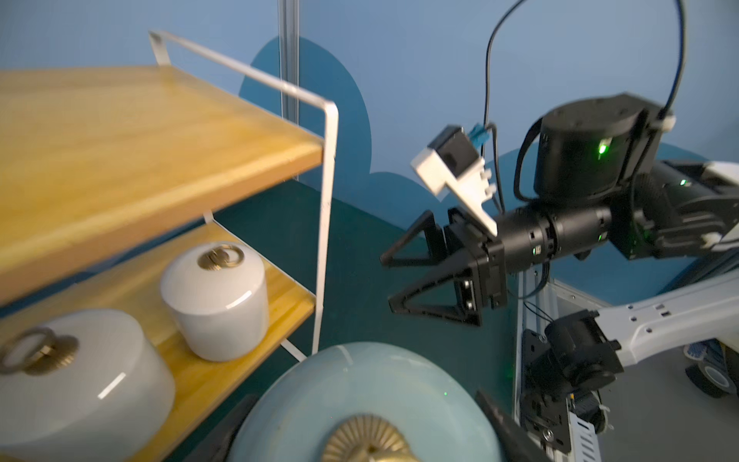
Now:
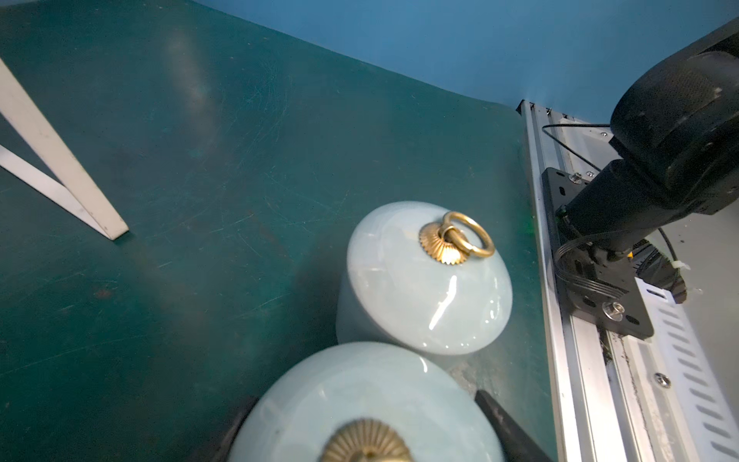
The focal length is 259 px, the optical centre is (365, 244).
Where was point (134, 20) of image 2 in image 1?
[295, 217]
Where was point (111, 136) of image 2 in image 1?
hidden
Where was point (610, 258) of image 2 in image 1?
[553, 400]
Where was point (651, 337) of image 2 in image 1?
[570, 453]
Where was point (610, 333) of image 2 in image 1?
[548, 447]
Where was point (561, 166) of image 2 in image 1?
[537, 327]
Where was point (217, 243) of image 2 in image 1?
hidden
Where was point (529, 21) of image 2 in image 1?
hidden
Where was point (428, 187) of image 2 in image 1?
[452, 341]
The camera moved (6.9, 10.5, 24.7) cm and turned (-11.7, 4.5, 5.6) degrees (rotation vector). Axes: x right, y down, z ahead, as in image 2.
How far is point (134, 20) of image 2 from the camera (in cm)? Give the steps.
Match in image 1: (295, 217)
Lens distortion: small, but non-square pixels can throw off triangulation
Depth ≈ 33.0 cm
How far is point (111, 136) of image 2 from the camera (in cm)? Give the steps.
Match in image 1: hidden, so can't triangulate
Depth ≈ 21.5 cm
